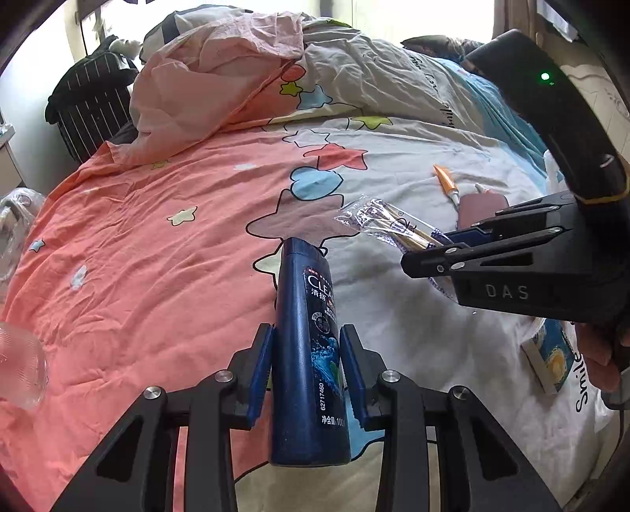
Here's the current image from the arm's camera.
farther one between the point at column 241, row 124 and the point at column 335, row 358	point at column 241, row 124
range the star-patterned bedspread near column 157, row 256 to the point at column 241, row 124 (cm)	27.4
camera-nearest of the point at column 388, row 179 and the star-patterned bedspread near column 157, row 256	star-patterned bedspread near column 157, row 256
the point at column 482, row 290 distance from lens (cm)	7.8
dist the point at column 335, row 358 to the point at column 482, row 290 (cm)	7.2
the point at column 363, row 295 vs the point at column 404, row 118 nearer camera	point at column 363, row 295
the point at column 232, row 189 depth (cm)	24.6
